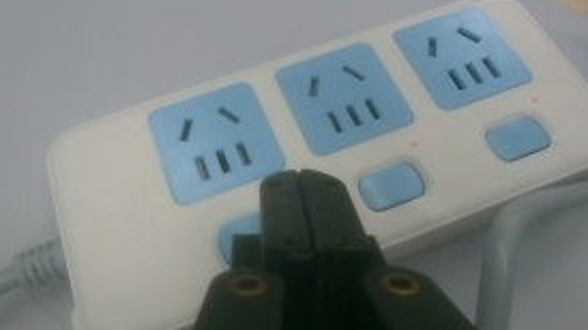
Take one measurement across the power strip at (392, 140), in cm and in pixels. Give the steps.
True size: about 16.3 cm
Endpoints: (64, 249), (580, 79)
Apparent size = sqrt((580 - 64)^2 + (249 - 79)^2) = 543 px
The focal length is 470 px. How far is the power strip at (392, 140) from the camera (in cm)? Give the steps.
Distance from the camera = focal length * true size / apparent size = 470 * 16.3 / 543 = 14.1 cm
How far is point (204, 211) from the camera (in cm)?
13.1
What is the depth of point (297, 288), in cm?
7.9
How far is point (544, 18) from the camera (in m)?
0.195
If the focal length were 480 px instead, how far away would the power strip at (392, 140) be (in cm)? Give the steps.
Distance from the camera = focal length * true size / apparent size = 480 * 16.3 / 543 = 14.4 cm
